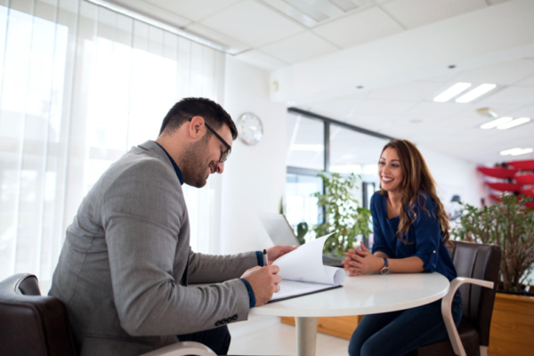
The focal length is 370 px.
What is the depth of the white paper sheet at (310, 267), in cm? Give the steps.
Endpoints: (268, 302), (344, 279)
True size ≈ 29.2 cm
Size in the image = √((344 − 268)² + (302 − 279)²) = 79 px
Distance = focal length × true size ÷ size in the image = 370 × 29.2 ÷ 79 = 136.8 cm
